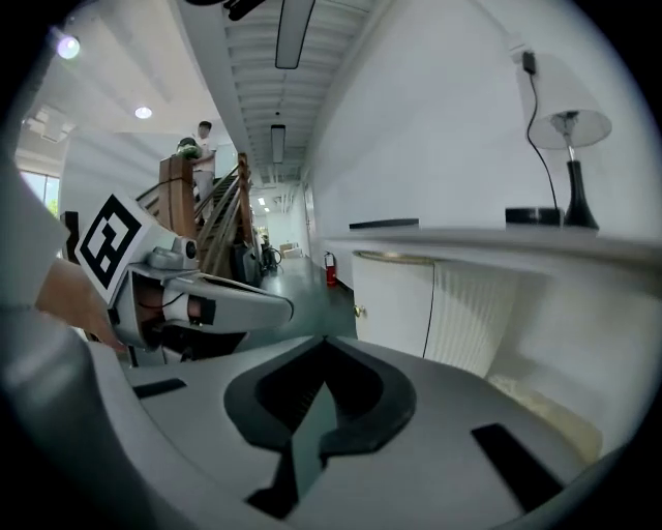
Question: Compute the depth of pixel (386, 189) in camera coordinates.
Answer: About 0.93 m.

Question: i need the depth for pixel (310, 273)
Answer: About 2.87 m.

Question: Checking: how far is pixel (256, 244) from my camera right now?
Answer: About 2.94 m.

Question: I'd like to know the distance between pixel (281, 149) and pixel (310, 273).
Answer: About 2.33 m.

